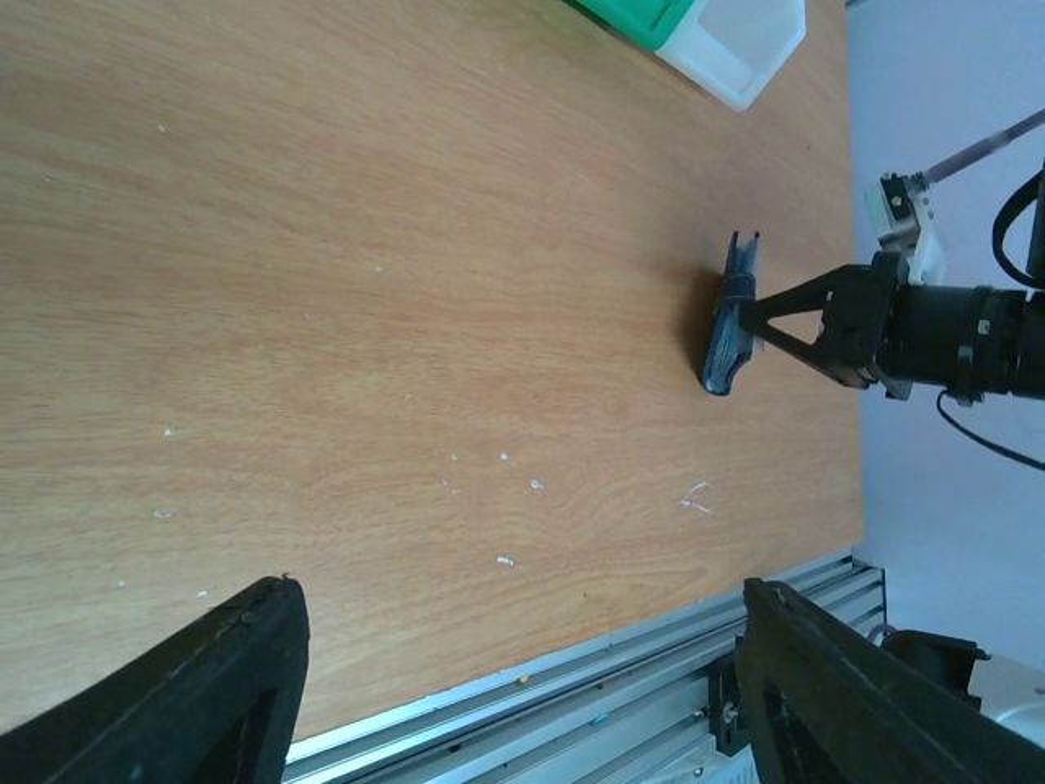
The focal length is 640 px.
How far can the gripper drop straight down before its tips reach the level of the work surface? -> 18.2 cm
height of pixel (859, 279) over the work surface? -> 13.2 cm
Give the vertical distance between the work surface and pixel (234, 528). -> 0.0 cm
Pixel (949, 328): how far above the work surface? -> 17.2 cm
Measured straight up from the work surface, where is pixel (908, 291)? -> 15.2 cm
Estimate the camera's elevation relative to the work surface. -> 25.1 cm
